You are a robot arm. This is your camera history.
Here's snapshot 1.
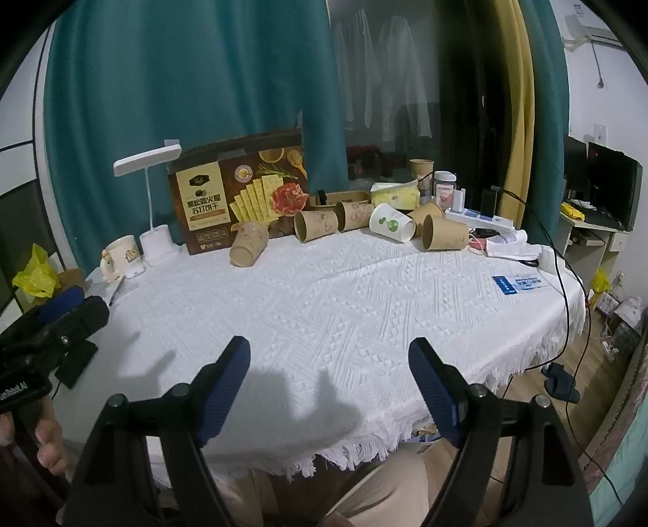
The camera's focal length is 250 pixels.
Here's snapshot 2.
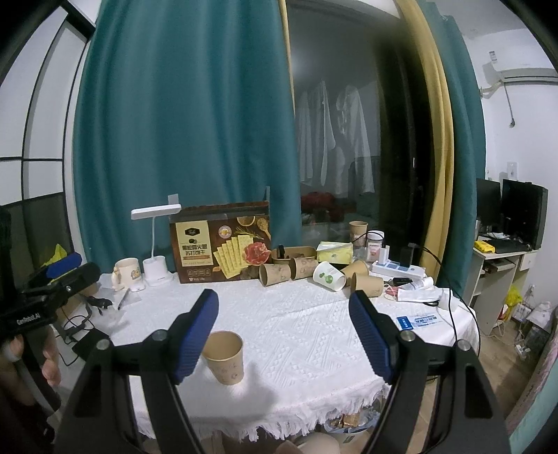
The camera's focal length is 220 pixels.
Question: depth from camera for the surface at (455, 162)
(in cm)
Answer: 76.9

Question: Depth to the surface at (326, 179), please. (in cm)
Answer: 112.1

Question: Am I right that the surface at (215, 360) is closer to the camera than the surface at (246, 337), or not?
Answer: Yes.

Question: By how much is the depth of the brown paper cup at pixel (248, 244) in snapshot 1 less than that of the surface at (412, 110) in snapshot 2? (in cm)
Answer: 44.9

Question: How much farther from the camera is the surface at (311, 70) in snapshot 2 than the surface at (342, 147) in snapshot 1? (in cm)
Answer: 27.2

